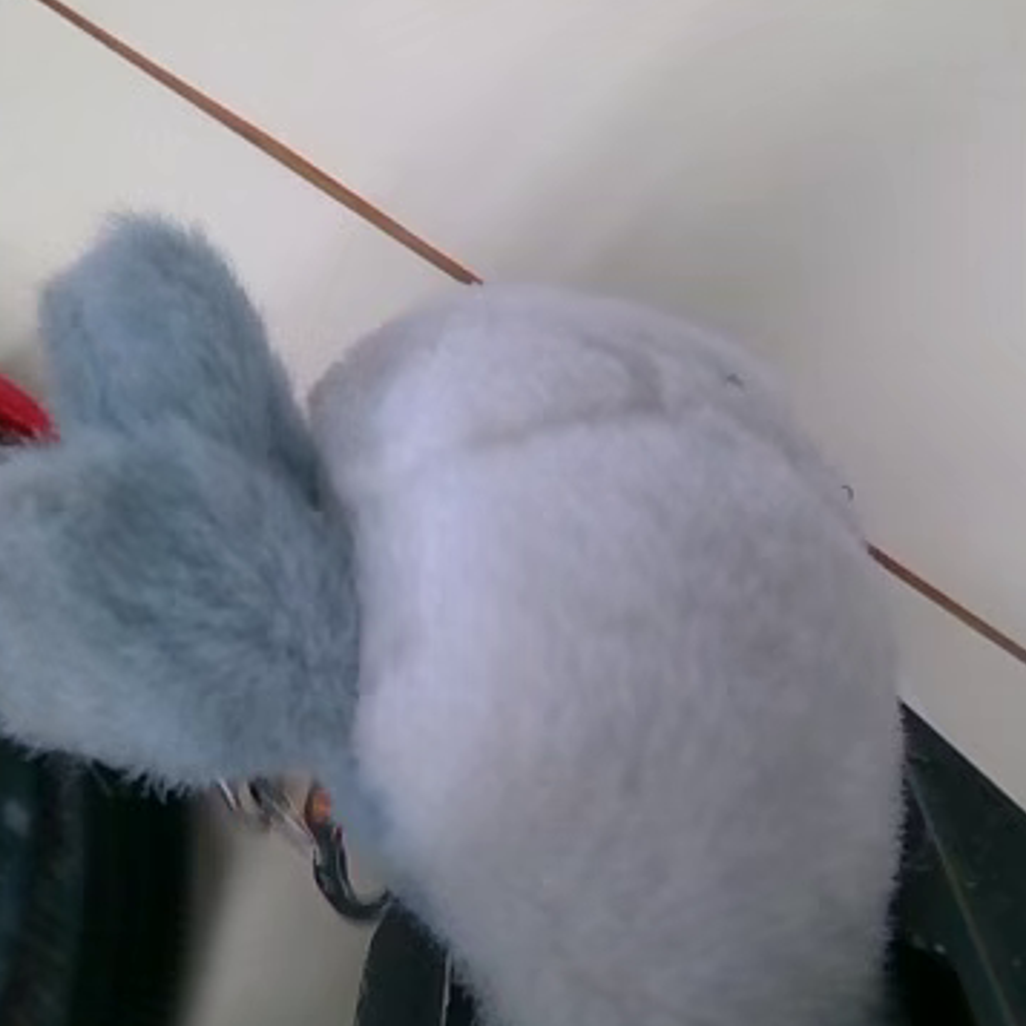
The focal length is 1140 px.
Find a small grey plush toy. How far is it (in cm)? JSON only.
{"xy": [602, 765], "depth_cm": 5.7}
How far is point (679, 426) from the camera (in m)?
0.064
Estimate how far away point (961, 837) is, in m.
0.066
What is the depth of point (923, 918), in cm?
6.3
